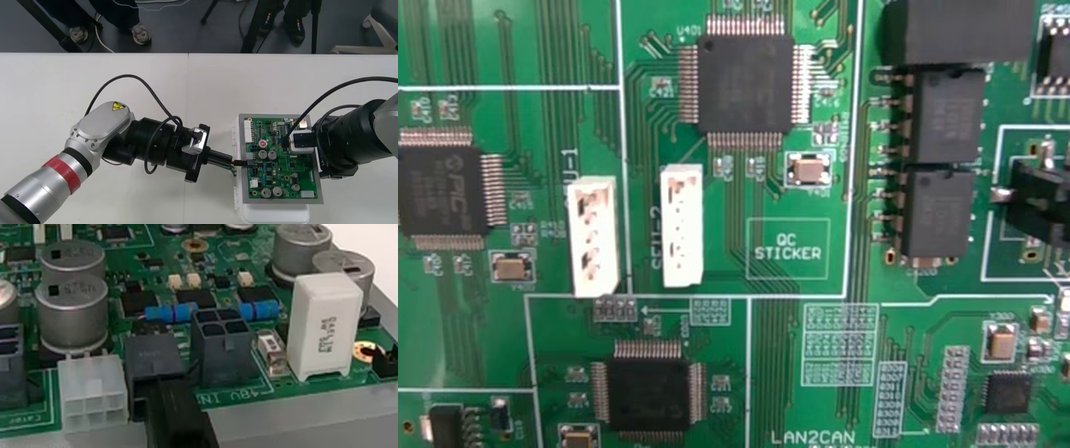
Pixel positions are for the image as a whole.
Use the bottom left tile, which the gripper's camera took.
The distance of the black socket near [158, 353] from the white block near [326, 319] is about 40 mm.
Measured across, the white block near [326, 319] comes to 16 mm.
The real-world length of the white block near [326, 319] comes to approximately 25 mm.
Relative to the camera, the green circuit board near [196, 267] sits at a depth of 197 mm.
